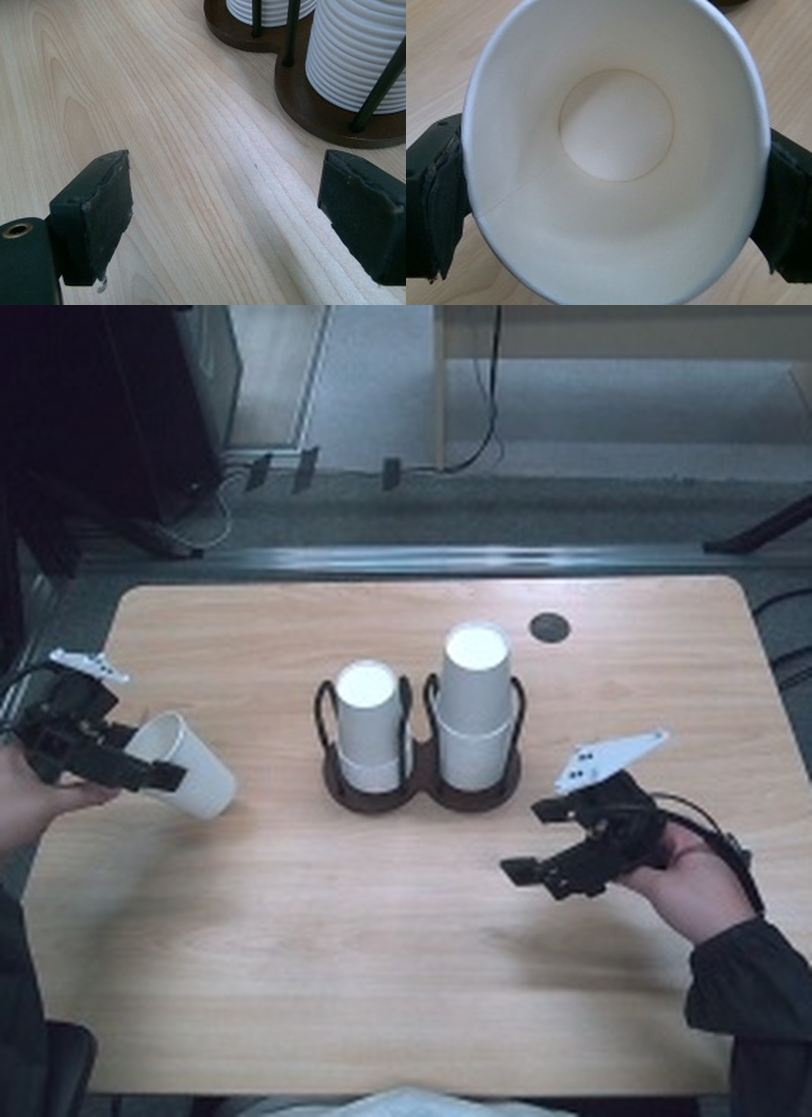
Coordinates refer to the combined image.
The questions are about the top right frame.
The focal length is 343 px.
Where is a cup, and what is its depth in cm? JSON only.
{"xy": [617, 139], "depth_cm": 14.1}
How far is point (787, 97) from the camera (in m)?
0.23
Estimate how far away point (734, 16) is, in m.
0.24
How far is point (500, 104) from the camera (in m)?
0.09
